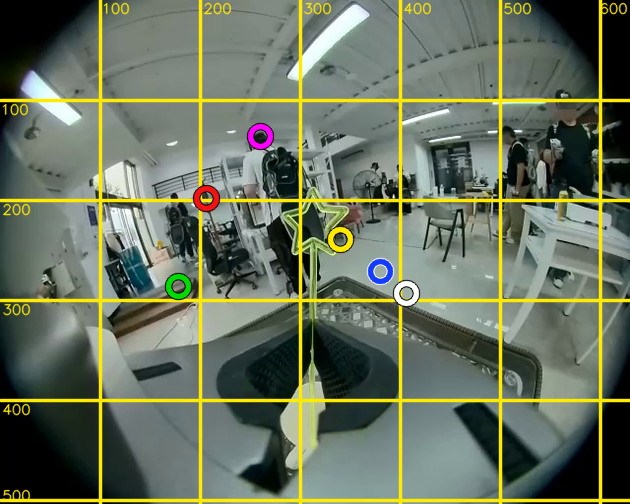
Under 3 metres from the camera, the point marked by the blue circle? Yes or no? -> yes
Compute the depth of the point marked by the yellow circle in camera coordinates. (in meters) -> It's roughly 2.96 metres from the lens.
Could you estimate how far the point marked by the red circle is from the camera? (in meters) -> It's about 1.86 metres away.
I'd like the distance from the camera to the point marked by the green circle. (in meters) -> About 1.94 metres from the camera.
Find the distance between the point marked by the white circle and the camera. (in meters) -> About 1.19 metres from the camera.
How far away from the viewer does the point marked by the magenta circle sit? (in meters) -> The camera is 1.11 metres from the point marked by the magenta circle.
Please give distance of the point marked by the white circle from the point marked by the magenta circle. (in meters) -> About 1.95 metres, straight-line.
